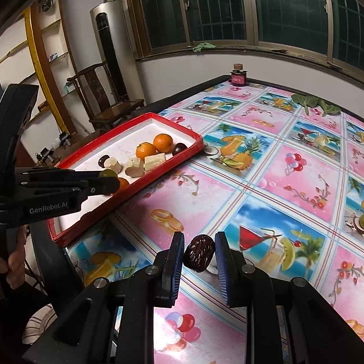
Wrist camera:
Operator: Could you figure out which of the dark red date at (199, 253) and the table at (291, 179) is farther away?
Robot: Of the two, the dark red date at (199, 253) and the table at (291, 179), the farther is the table.
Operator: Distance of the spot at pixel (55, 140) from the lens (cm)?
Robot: The spot at pixel (55, 140) is at a depth of 154.7 centimeters.
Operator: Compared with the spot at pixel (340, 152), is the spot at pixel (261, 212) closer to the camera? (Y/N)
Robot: Y
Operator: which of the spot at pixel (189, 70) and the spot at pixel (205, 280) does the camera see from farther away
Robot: Seen from the camera, of the spot at pixel (189, 70) and the spot at pixel (205, 280) the further one is the spot at pixel (189, 70).
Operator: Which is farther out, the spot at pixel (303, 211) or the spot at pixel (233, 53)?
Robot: Ranking the spot at pixel (303, 211) and the spot at pixel (233, 53) by depth, the farther comes out as the spot at pixel (233, 53).
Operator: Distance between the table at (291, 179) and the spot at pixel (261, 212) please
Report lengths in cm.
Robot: Measured in 3D, the distance from the table at (291, 179) to the spot at pixel (261, 212) is 8.5 centimeters.
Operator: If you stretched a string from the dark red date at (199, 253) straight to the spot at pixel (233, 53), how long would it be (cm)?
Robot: The 3D distance between the dark red date at (199, 253) and the spot at pixel (233, 53) comes to 151.5 centimeters.
